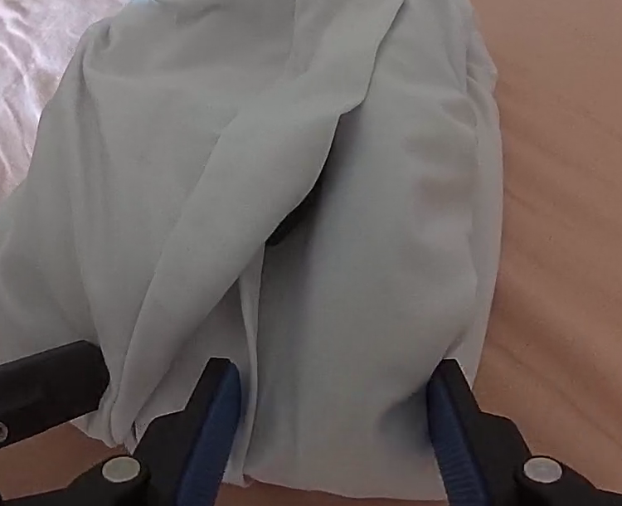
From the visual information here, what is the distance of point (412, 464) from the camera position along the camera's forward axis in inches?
4.23

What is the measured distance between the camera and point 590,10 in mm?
221

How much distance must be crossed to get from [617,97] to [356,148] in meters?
0.147

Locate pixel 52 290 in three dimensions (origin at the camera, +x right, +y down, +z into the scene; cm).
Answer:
(-7.4, 1.1, 13.1)

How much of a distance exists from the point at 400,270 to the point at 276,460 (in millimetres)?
52

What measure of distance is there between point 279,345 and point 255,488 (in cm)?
4.9

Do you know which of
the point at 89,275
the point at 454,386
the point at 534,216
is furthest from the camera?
the point at 534,216

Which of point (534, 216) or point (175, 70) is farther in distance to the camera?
point (534, 216)

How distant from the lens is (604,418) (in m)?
0.121

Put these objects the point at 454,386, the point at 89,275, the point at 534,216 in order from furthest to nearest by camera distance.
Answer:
the point at 534,216, the point at 89,275, the point at 454,386

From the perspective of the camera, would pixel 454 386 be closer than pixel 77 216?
Yes

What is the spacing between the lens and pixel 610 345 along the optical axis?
131 millimetres

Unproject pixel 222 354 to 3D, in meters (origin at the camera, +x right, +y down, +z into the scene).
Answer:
(-0.021, 0.024, 0.116)

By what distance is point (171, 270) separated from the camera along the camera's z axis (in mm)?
113

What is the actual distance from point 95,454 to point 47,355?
48 mm

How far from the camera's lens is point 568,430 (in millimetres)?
122

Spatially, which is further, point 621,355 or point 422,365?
point 621,355

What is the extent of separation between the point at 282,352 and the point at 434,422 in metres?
0.037

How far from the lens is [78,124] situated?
0.136 metres

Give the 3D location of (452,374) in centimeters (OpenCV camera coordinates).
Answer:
(3.0, 2.6, 10.3)

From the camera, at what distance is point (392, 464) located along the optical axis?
0.107 m

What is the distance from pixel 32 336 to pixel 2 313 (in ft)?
0.047

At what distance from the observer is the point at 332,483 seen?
10.8cm
